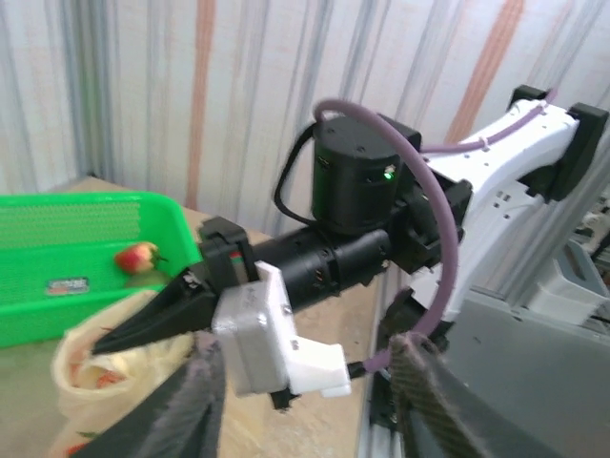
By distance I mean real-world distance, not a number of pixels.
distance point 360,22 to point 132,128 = 554 mm.
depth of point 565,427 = 561 mm.
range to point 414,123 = 705 mm.
